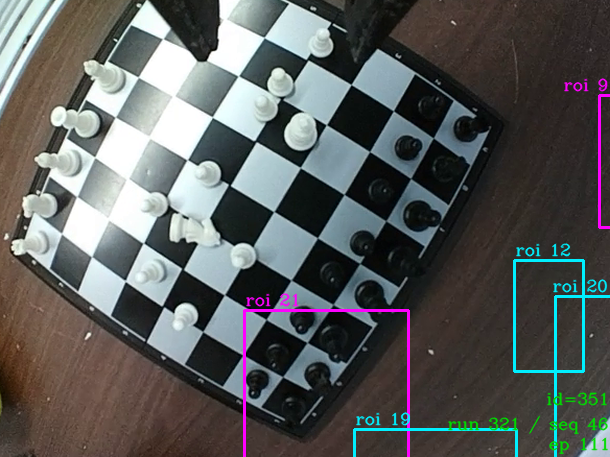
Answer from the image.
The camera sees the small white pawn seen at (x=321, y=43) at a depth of 20 cm.
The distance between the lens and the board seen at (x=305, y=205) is 22 cm.
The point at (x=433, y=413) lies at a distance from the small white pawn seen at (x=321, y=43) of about 29 cm.
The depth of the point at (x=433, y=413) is 25 cm.
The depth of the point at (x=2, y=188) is 23 cm.
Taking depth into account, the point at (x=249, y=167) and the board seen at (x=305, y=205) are 4 cm apart.
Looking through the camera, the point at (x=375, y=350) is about 23 cm away.
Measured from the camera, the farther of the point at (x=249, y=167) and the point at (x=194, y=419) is the point at (x=194, y=419).
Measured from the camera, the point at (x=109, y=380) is 24 cm away.
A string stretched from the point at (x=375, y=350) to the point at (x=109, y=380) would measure 22 cm.
